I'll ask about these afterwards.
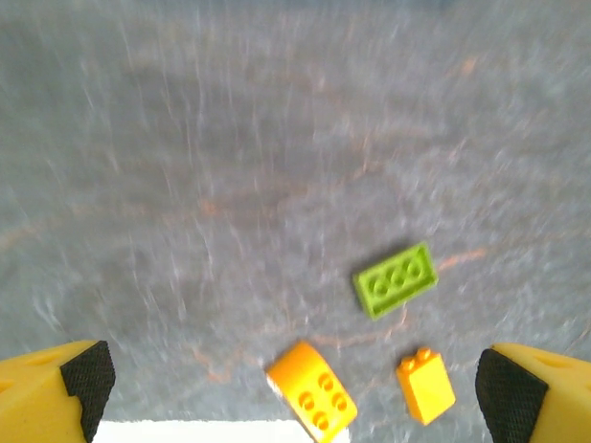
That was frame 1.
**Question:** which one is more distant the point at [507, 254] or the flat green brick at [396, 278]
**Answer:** The point at [507, 254].

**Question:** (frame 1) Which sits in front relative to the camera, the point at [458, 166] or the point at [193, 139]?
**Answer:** The point at [193, 139].

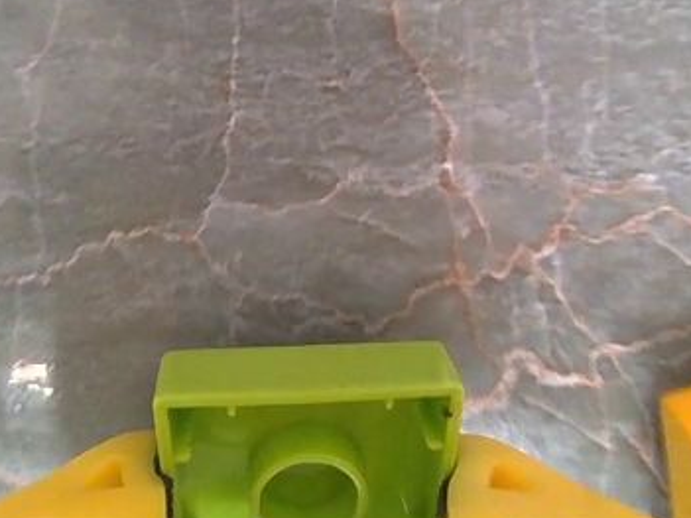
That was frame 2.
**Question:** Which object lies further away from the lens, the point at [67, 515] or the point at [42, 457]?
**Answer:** The point at [42, 457].

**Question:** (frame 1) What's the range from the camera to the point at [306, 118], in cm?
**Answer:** 26.8 cm.

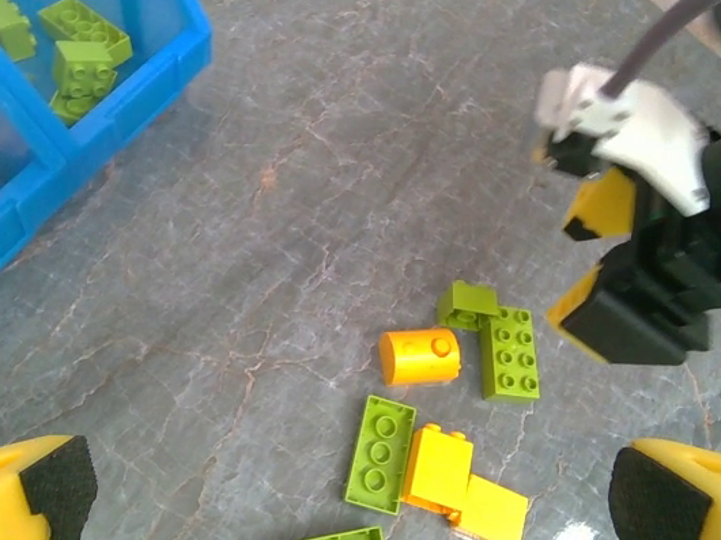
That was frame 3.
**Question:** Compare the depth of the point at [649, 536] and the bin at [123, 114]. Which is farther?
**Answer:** The bin at [123, 114].

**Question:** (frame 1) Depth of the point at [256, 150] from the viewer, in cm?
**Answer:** 25.0 cm.

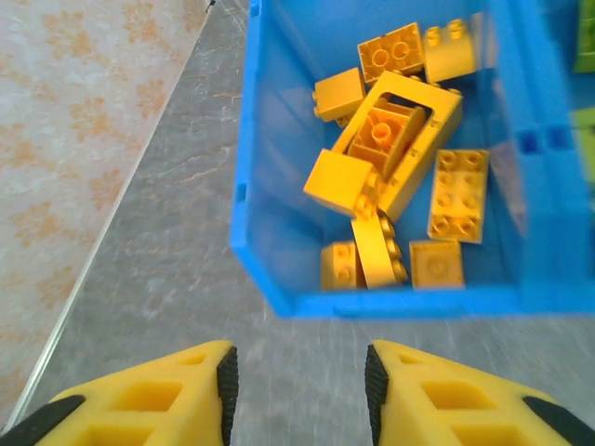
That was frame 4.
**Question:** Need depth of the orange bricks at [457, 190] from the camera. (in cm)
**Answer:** 24.4 cm.

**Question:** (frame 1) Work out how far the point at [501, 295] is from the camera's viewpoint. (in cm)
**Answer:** 32.8 cm.

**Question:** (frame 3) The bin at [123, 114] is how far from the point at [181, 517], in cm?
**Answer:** 25.3 cm.

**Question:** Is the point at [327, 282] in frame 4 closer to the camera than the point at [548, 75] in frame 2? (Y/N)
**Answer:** N.

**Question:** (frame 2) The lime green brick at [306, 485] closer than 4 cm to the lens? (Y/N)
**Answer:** N.

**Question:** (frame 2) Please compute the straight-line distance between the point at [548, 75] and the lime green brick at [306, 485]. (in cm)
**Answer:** 5.5 cm.

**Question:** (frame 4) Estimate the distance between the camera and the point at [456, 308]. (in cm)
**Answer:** 19.6 cm.

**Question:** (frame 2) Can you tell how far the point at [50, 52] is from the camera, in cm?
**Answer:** 8.3 cm.

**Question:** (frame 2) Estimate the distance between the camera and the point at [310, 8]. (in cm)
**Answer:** 8.6 cm.

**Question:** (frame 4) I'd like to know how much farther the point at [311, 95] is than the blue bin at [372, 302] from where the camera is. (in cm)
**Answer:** 9.8 cm.

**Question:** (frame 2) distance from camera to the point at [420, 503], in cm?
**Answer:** 7.8 cm.

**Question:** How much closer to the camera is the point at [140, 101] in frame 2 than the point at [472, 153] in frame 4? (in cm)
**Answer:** 15.7 cm.

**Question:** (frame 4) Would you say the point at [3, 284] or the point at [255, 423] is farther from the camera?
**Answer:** The point at [3, 284].

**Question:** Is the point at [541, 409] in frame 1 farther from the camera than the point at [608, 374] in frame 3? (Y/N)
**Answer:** N.

